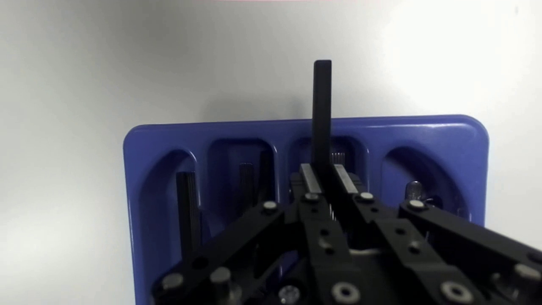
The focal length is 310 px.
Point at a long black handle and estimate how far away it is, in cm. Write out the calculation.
Location: (322, 97)
Opposite edges: (321, 173), (322, 59)
Apparent size = sqrt((322 - 321)^2 + (173 - 59)^2) = 114 px
True size: about 6.2 cm
Distance from the camera = focal length * true size / apparent size = 310 * 6.2 / 114 = 16.9 cm
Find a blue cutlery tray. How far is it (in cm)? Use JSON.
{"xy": [254, 129], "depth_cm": 23.8}
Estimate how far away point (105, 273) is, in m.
0.342
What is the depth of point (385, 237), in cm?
9.7
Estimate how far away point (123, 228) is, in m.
0.332
